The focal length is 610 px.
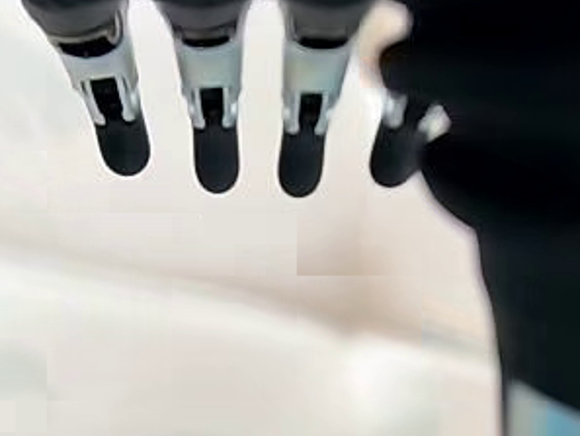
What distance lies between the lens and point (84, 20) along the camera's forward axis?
0.330 ft

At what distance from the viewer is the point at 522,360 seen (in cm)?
6.3

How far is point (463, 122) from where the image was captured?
6.2 centimetres

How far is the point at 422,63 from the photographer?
6.2 centimetres

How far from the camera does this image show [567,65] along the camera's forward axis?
2.02 inches

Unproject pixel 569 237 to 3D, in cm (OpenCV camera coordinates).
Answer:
(2.5, 0.2, 5.4)

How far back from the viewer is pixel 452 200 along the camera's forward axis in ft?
0.21

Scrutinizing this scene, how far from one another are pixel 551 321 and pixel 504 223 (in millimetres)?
11

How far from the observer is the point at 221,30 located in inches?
4.39

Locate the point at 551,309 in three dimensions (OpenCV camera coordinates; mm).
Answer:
(25, 9, 58)

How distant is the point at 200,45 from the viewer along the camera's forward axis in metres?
0.13

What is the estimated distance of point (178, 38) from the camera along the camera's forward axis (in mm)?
129

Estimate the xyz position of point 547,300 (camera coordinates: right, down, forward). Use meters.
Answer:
(0.025, 0.008, 0.058)
